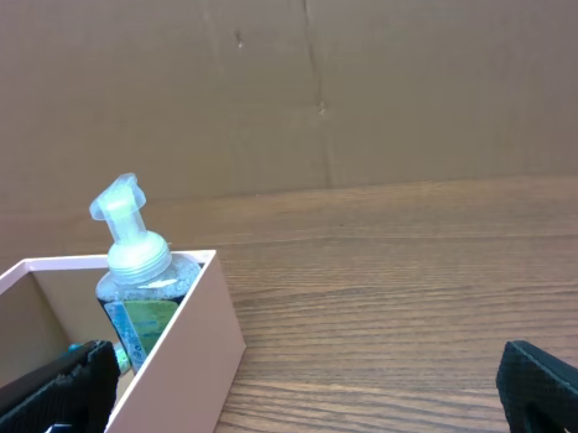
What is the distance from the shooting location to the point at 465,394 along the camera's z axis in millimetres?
281

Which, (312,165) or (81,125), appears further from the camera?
(81,125)

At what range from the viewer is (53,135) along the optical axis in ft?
2.284

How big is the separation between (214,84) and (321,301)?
36.7 centimetres

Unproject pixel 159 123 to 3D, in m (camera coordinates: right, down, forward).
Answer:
(-0.205, -0.148, 0.643)

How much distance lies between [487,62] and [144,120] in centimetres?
50.6

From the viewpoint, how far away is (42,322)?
371 millimetres

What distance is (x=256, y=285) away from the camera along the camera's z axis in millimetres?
441

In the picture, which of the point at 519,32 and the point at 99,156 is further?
the point at 99,156

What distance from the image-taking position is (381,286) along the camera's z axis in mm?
402

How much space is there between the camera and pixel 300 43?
21.28 inches

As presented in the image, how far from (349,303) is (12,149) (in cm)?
68.0

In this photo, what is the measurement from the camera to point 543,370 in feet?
0.250

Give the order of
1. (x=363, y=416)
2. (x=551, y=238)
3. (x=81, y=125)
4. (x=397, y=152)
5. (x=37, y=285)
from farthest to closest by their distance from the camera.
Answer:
(x=81, y=125), (x=397, y=152), (x=551, y=238), (x=37, y=285), (x=363, y=416)

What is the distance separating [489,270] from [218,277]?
0.267 m

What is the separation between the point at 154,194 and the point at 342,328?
47.4 cm

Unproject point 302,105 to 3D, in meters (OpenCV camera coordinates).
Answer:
(0.020, -0.160, 0.581)

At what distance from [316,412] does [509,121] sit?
45.7 centimetres

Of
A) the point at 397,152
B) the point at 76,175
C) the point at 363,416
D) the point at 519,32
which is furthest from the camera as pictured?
the point at 76,175

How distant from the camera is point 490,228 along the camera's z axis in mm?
461

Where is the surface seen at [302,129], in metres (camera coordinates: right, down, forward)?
(0.021, -0.130, 0.598)

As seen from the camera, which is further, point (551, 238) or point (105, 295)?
point (551, 238)

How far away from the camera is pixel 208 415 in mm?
286
